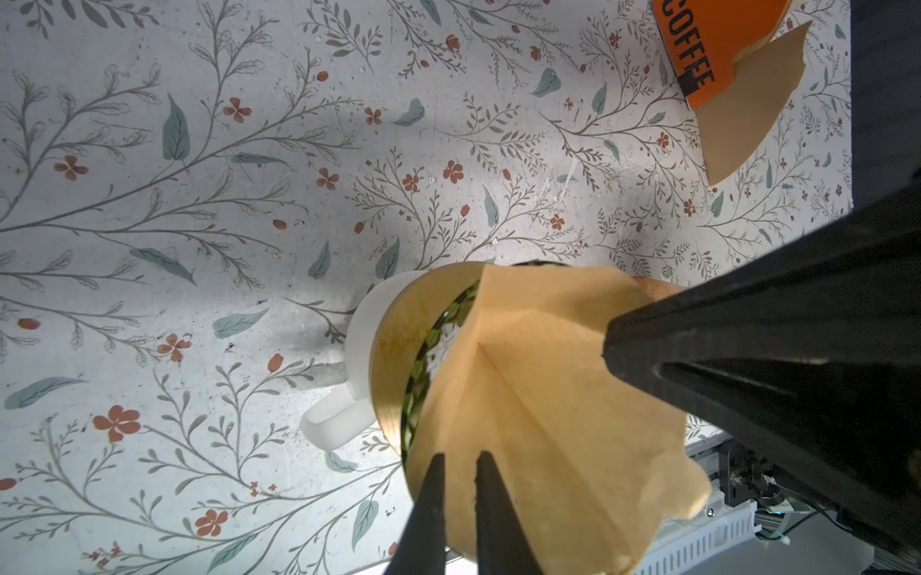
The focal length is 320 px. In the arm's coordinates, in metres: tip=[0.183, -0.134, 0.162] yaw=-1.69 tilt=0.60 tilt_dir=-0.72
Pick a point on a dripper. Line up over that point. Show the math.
Dripper: pixel (393, 349)
Where the gripper would land: (449, 463)
Offset right in the image ~ -0.010 m
Offset up in the image ~ 0.028 m
Image right, in the arm's axes = (cos(yaw), sin(yaw)) = (cos(-1.69), sin(-1.69)) = (-0.119, -0.993)
Image up, in the arm's axes = (-sin(yaw), cos(yaw)) = (0.993, -0.119)
Move = offset right * image right + offset up * image up = -0.010 * (-0.119, -0.993) + 0.028 * (0.993, -0.119) = (0.029, 0.007) m
New position = tip + move = (0.183, -0.134) + (0.029, 0.007) = (0.212, -0.127) m
Length of the move = sqrt(0.029**2 + 0.007**2) = 0.030 m
Already lined up (within 0.02 m)? 0.030 >= 0.02, so no
